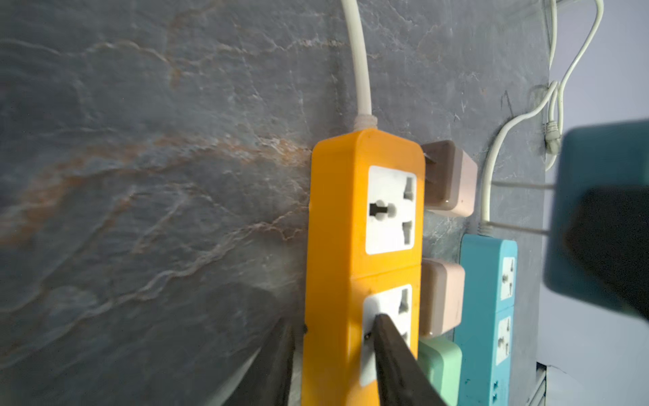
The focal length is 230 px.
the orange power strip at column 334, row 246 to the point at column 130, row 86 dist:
85mm
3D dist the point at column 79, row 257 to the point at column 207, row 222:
33mm
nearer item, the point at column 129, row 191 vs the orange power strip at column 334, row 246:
the point at column 129, row 191
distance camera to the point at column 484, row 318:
190mm
